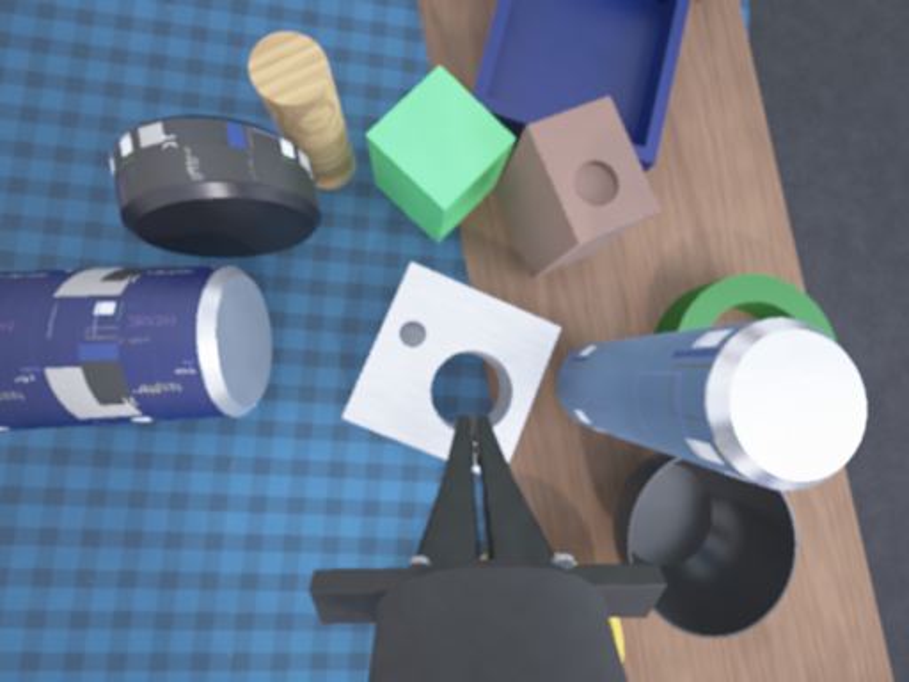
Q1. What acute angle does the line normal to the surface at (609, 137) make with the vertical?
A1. Approximately 0°.

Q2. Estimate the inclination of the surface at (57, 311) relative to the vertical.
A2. Approximately 71°.

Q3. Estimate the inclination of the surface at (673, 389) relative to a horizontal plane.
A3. Approximately 90°.

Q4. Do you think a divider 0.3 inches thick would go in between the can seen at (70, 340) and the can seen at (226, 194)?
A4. Yep.

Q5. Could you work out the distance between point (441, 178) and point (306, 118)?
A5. Approximately 2.6 inches.

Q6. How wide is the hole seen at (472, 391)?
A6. Approximately 1.8 inches.

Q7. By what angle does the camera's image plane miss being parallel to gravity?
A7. Approximately 83°.

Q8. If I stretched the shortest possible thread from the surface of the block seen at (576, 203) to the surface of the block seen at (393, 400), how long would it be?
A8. Approximately 1.2 inches.

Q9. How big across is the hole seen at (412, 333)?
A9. Approximately 0.6 inches.

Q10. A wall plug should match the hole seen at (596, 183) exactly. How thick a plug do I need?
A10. Approximately 0.9 inches.

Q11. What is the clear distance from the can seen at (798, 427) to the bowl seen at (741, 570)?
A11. Approximately 0.6 inches.

